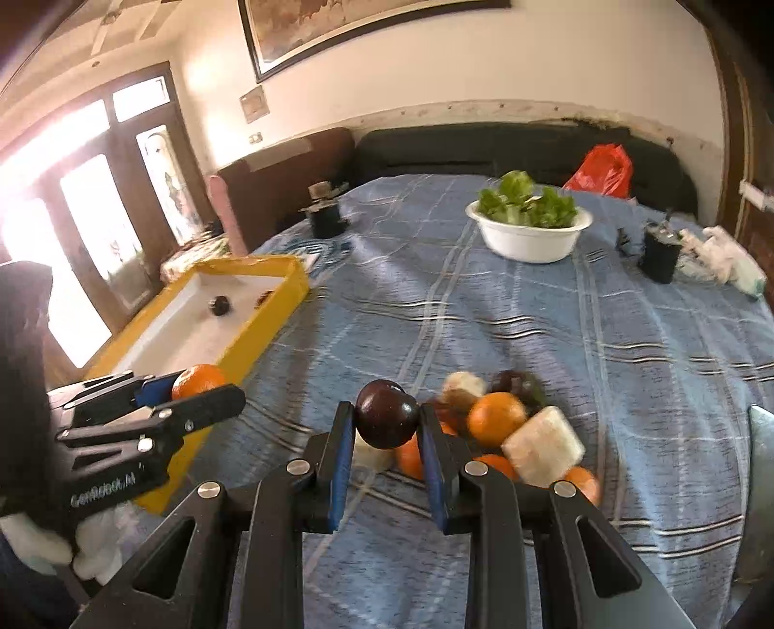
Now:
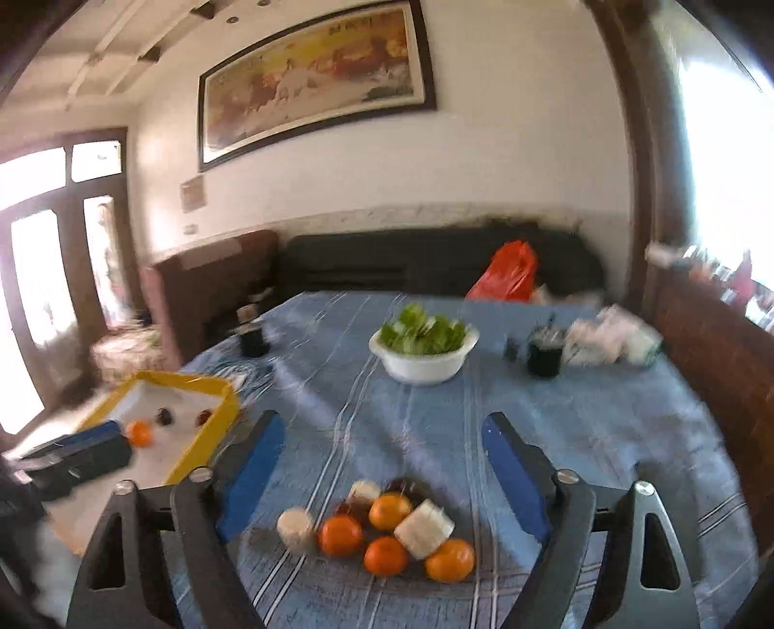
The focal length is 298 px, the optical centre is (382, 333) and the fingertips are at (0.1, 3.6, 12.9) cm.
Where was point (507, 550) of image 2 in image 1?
[635, 490]
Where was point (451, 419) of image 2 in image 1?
[564, 306]
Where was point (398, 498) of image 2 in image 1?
[509, 399]
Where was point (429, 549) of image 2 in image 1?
[548, 475]
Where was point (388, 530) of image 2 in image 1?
[493, 444]
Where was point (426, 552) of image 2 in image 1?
[544, 481]
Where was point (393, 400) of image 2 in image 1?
[495, 277]
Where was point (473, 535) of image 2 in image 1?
[597, 462]
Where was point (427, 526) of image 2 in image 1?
[549, 443]
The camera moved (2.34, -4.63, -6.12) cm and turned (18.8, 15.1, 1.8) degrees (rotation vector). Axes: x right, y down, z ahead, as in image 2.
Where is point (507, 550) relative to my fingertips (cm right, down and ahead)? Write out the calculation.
Match in image 1: (635, 490)
Lens distortion: too large to triangulate
Depth by eye ≈ 16.7 cm
Right of the camera ≈ 9.5 cm
Down from the camera ≈ 16.5 cm
Offset = (right, down, depth) - fingertips = (9.5, 16.5, 16.7) - (0.1, 3.6, 12.9) = (9.4, 12.9, 3.8) cm
Is that point where the fingertips would close? no
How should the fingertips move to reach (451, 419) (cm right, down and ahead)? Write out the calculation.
Match in image 1: (564, 306)
Lens distortion: too large to triangulate
Depth by eye ≈ 33.2 cm
Right of the camera ≈ 8.0 cm
Down from the camera ≈ 10.1 cm
Offset = (right, down, depth) - fingertips = (8.0, 10.1, 33.2) - (0.1, 3.6, 12.9) = (7.9, 6.5, 20.3) cm
Is that point where the fingertips would close? no
